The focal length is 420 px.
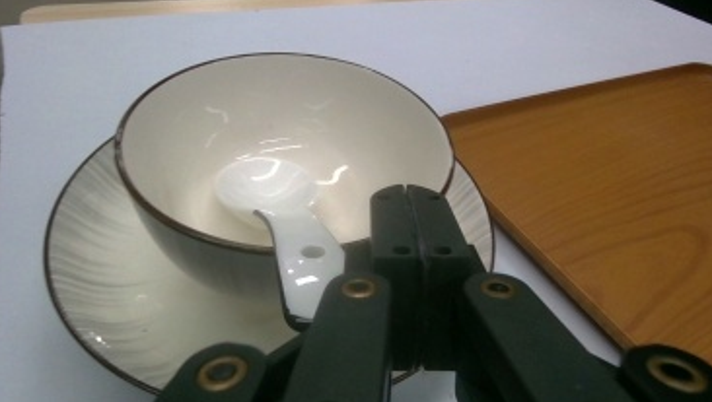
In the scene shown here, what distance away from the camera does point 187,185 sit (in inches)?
6.62

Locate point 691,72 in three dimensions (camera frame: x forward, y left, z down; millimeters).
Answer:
(416, -341, -130)

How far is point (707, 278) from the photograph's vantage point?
217 mm

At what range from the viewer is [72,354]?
160 mm

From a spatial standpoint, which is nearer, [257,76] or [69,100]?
[257,76]

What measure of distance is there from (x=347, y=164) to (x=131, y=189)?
95mm

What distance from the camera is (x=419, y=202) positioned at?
0.342 feet

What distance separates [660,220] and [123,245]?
0.287 m

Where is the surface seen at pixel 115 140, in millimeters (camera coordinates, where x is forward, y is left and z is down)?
(134, 76, -19)

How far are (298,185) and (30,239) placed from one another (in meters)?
0.127

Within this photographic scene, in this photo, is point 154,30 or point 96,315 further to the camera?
point 154,30

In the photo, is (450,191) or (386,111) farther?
(450,191)

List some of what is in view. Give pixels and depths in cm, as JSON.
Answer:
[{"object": "white ceramic spoon", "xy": [273, 199], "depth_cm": 17.7}, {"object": "bowl", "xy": [284, 125], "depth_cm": 19.3}]

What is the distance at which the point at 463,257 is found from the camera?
7.9 cm

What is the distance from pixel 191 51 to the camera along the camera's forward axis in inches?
13.18

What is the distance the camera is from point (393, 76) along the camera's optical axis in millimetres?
344

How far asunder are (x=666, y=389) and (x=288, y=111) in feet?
0.557

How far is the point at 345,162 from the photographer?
7.59 inches
